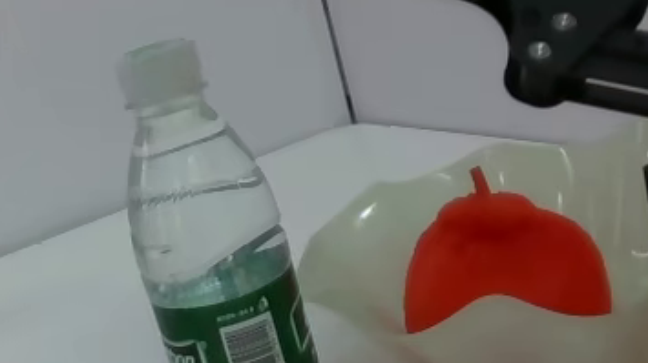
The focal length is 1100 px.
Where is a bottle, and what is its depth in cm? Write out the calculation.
Position in the image: (221, 307)
Edges: (141, 281), (287, 241)
Apparent span = sqrt((287 - 141)**2 + (281 - 241)**2) = 151 px
Real span ~ 6.0 cm
Distance from the camera = focal length * real span / apparent span = 1100 * 6.0 / 151 = 43.7 cm
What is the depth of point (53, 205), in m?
0.933
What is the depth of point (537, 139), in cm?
79.8
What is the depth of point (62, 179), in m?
0.932
